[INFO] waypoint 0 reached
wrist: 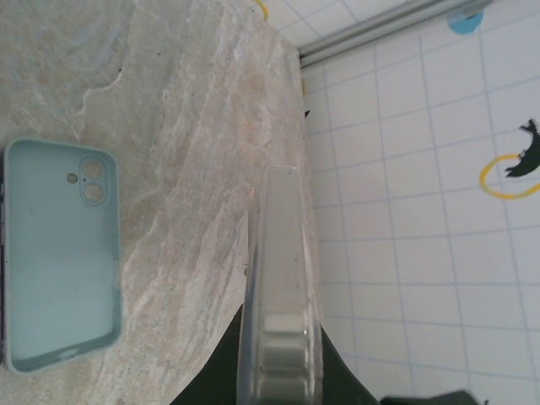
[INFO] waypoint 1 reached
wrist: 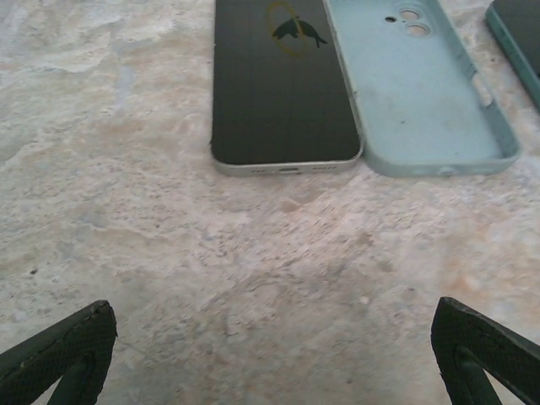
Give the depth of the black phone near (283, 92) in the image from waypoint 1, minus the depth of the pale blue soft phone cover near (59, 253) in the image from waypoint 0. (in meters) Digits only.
-0.060
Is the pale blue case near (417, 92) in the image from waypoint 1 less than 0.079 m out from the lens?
No.
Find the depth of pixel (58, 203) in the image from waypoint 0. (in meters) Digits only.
0.232
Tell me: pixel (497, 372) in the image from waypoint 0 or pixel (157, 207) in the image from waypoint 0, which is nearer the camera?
pixel (157, 207) in the image from waypoint 0
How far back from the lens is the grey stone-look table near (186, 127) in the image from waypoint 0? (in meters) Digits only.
0.347
